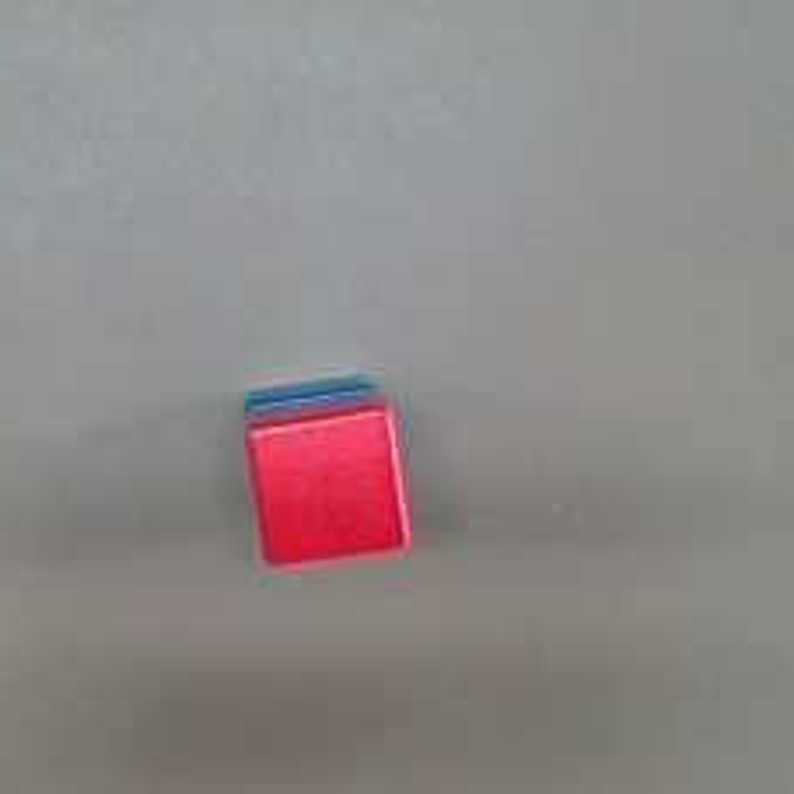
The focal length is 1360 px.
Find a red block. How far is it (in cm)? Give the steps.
Pixel: (327, 463)
Opposite edges: (252, 492), (401, 470)
Size in pixels = √((401 - 252)² + (492 - 470)²) = 151 px
Actual size ≈ 5.2 cm
Depth = focal length · actual size / size in pixels = 1360 · 5.2 / 151 = 46.8 cm
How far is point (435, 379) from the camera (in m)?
0.551
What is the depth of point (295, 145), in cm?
54.1
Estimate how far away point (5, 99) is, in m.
0.540
